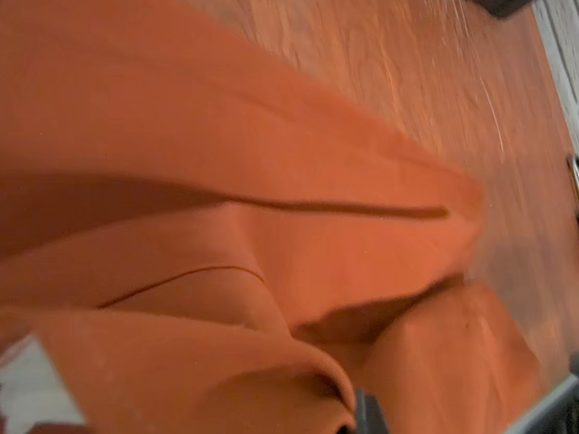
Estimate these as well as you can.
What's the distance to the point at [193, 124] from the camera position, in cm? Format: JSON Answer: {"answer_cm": 25.5}
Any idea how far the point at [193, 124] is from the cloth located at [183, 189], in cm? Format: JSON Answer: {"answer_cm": 4.5}
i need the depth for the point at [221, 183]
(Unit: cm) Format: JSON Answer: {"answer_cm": 25.3}
